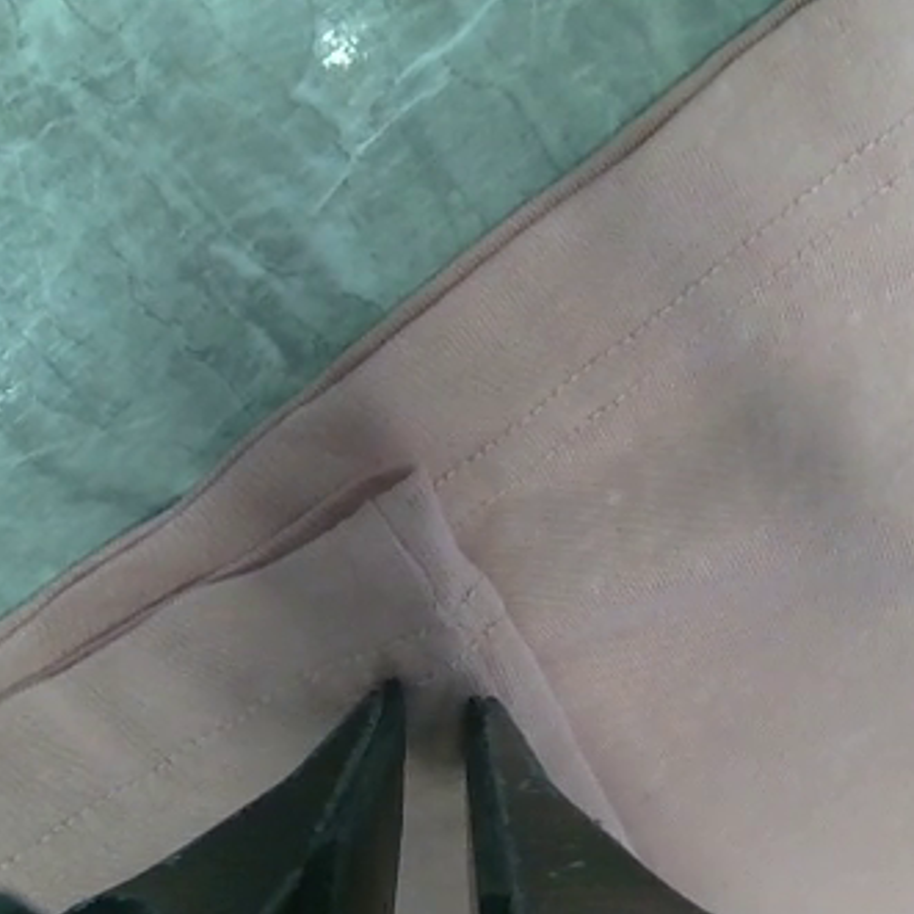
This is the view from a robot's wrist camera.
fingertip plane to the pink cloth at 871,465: 40 mm
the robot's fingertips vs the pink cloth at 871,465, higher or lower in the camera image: Lower
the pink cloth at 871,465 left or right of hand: Right
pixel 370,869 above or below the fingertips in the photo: Below
